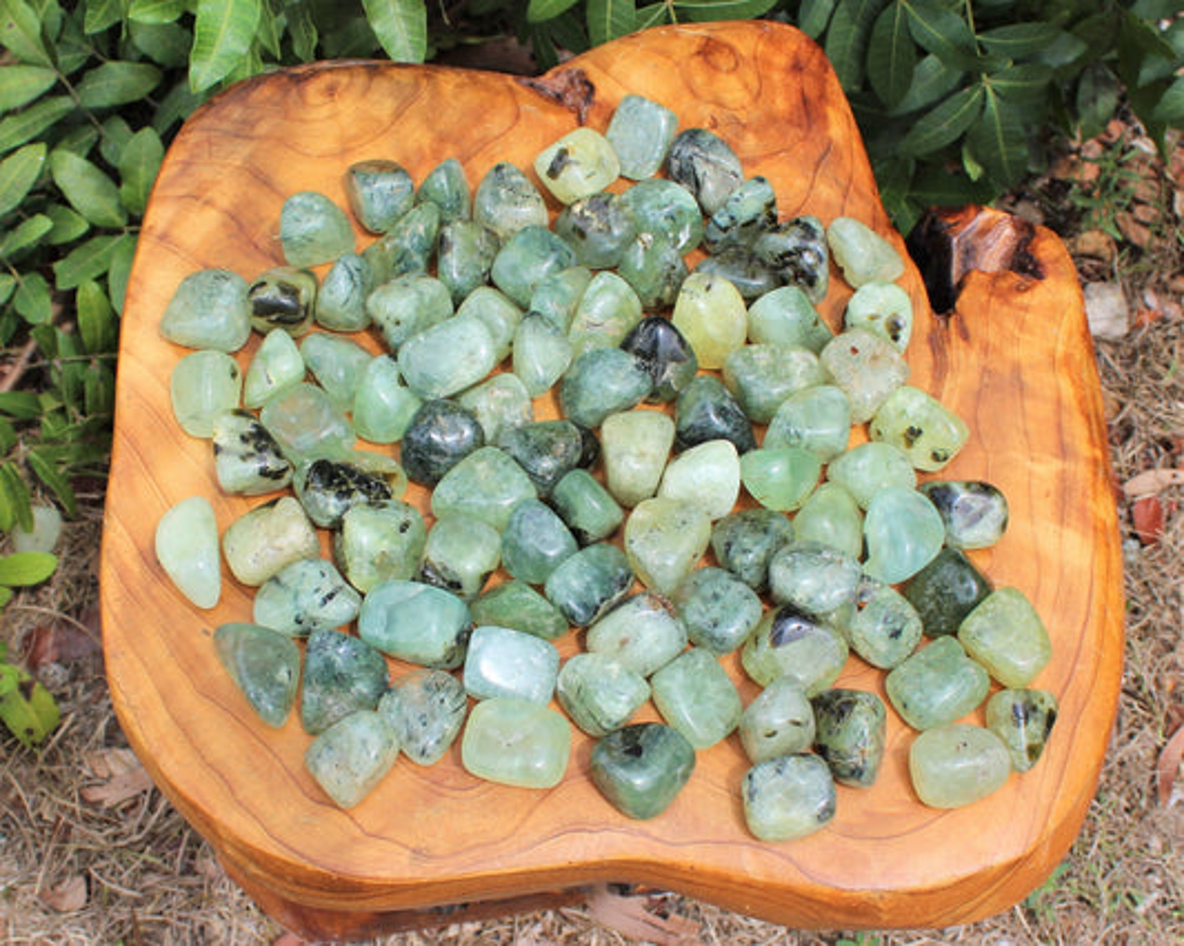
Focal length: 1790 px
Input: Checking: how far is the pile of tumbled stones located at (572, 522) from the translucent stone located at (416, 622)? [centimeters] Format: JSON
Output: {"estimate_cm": 5.0}
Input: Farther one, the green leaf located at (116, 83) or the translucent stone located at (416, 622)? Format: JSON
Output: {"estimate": "green leaf"}
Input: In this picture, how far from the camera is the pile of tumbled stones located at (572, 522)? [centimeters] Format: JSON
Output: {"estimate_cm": 46.6}
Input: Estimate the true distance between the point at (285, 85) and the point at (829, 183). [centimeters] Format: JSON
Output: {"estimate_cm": 15.7}
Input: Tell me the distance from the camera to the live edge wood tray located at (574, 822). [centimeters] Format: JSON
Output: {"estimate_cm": 43.0}
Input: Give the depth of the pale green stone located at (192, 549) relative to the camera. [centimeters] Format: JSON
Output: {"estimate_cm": 44.4}
